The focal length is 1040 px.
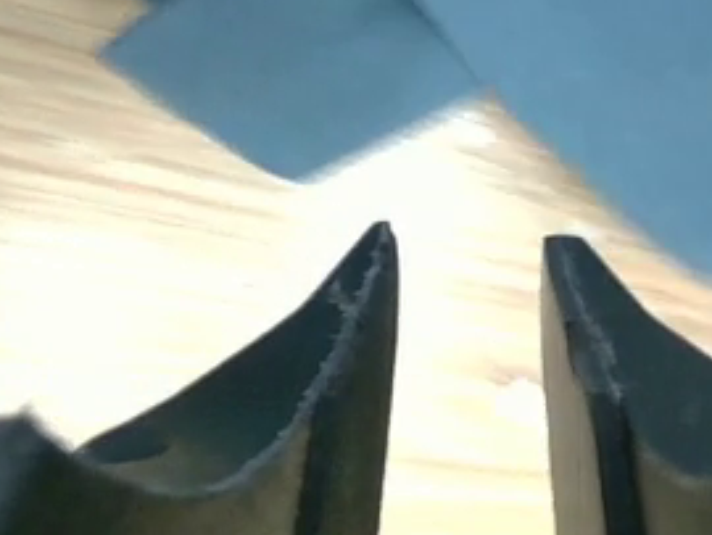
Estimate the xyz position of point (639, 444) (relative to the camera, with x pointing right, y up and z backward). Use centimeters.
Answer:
(2.0, -1.2, -7.4)

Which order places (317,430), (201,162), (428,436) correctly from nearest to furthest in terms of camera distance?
(317,430)
(201,162)
(428,436)

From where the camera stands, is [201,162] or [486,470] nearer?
[201,162]

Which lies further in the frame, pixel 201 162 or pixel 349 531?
pixel 201 162

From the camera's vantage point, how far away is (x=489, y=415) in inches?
11.02

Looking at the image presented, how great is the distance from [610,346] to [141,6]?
0.149 meters

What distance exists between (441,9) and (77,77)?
81 mm

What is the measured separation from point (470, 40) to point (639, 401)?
110 millimetres

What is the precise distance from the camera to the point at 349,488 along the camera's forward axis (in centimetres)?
9.2

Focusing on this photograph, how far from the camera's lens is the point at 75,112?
22.0 centimetres

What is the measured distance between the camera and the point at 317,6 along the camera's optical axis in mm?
180

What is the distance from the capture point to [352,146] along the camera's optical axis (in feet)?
0.655

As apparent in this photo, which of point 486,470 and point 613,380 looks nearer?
point 613,380

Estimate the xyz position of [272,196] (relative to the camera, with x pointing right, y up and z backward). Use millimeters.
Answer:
(-18, 17, -240)

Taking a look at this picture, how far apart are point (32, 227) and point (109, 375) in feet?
0.125

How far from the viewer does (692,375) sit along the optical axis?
0.091 m

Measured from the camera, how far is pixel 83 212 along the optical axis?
227 mm

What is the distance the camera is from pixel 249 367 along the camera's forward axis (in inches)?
3.87

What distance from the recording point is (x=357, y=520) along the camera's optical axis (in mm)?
98

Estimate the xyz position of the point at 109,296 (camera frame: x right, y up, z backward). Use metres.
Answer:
(-0.052, -0.005, -0.236)

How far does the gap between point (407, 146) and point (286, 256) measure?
0.125ft

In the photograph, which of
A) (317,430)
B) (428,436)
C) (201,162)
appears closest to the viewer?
(317,430)
